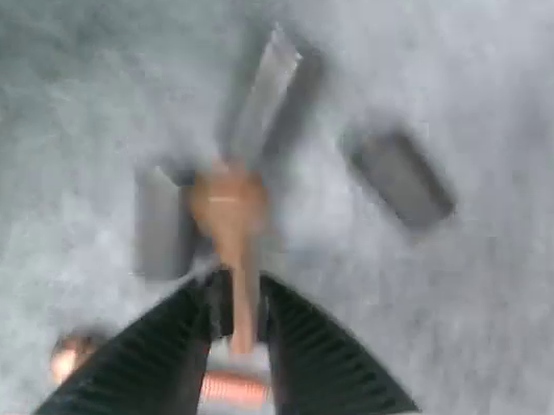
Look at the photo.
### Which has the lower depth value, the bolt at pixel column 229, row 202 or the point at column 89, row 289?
Looks like the bolt at pixel column 229, row 202.

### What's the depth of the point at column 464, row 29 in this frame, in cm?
12.2 cm or so.

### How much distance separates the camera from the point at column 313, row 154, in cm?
About 13.6 cm from the camera.

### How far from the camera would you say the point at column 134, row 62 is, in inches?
Roughly 4.8 in from the viewpoint.

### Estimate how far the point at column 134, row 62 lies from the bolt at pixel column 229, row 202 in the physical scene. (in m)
The distance is about 0.045 m.

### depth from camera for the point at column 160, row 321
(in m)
0.108 m, roughly.

